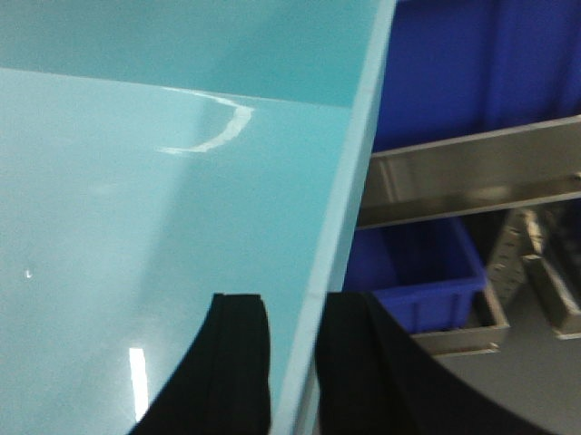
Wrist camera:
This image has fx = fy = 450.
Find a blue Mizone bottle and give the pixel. I can't see the blue Mizone bottle here.
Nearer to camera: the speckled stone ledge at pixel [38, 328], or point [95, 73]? This image doesn't seem to have a speckled stone ledge in it.
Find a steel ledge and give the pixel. [472, 173]
